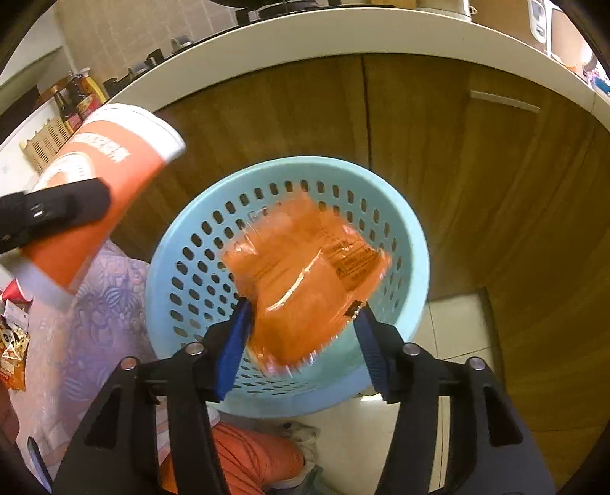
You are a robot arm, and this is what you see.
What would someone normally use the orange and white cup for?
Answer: Holding a drink
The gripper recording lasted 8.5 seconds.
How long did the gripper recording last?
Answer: 8.5 seconds
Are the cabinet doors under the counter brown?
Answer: Yes, the cabinet doors are brown with a wood-grain look.
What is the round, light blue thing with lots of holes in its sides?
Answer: It is a plastic basket.
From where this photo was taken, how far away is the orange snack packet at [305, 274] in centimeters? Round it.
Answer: 10 cm
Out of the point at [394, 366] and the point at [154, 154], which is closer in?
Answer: the point at [394, 366]
